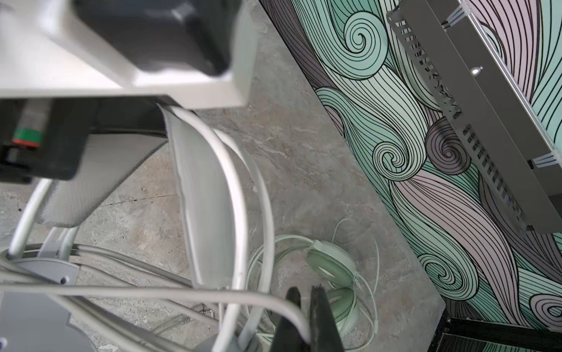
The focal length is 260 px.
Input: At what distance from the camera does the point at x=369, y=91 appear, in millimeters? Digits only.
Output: 635
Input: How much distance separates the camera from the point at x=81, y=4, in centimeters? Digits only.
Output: 6.1
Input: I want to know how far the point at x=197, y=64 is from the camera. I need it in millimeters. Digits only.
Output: 73
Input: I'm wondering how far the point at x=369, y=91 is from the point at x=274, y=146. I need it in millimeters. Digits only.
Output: 281
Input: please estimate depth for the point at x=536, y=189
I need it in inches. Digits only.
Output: 13.1
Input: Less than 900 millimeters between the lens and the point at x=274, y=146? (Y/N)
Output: Y
